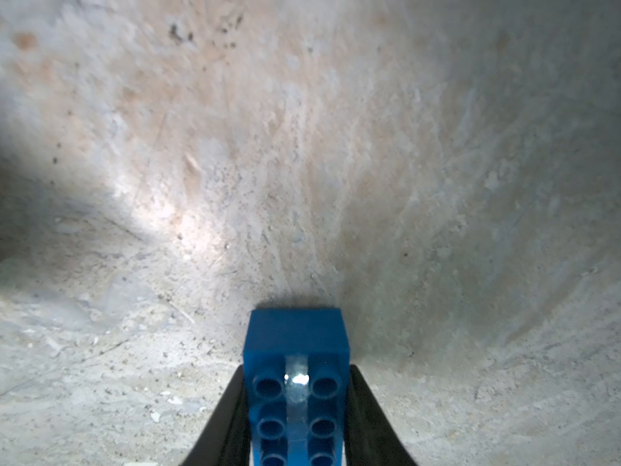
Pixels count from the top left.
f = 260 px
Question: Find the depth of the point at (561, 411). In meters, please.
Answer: 0.127

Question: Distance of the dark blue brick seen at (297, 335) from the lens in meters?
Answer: 0.082

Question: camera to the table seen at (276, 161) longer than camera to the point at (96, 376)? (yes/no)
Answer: No.

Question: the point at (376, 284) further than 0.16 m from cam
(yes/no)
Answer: No.

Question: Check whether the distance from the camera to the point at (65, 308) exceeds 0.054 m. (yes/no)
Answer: Yes.

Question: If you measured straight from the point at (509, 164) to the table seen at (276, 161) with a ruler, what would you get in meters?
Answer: 0.071

